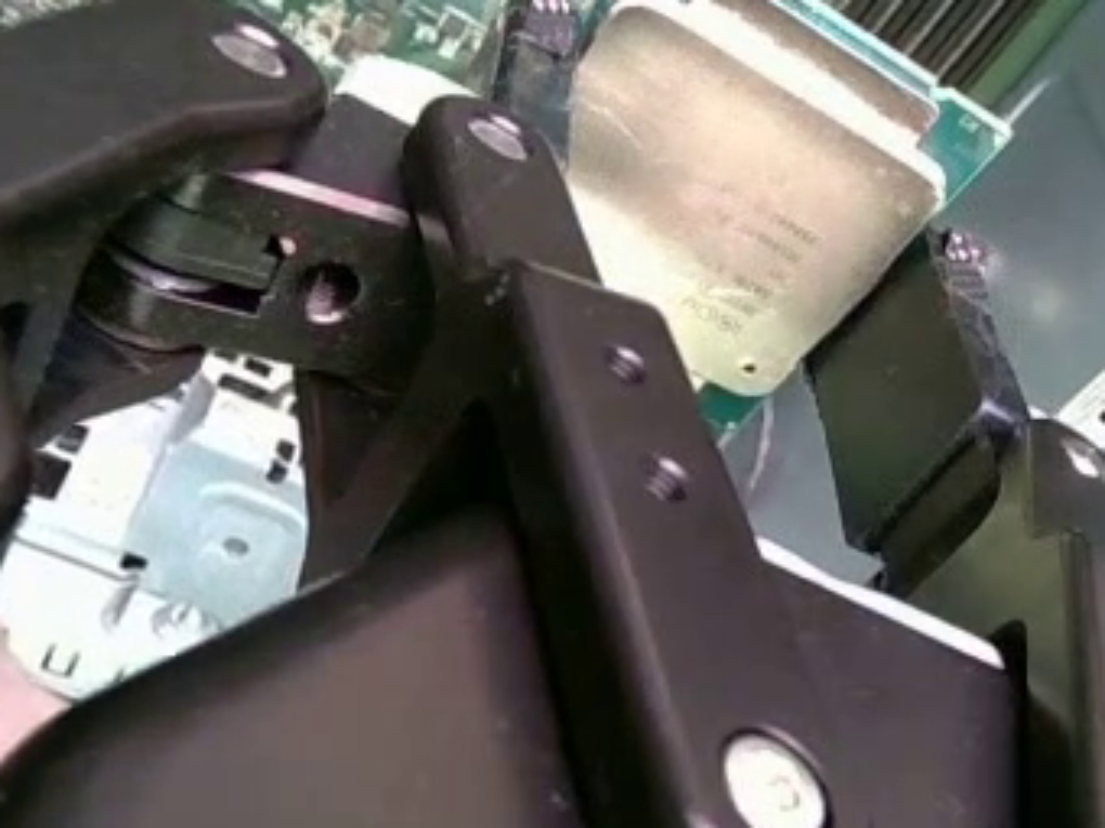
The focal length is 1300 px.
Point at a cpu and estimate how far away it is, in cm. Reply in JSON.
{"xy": [749, 157], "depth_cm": 14.3}
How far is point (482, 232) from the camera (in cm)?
10.2
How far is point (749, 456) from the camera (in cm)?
36.6
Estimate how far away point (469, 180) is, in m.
0.11
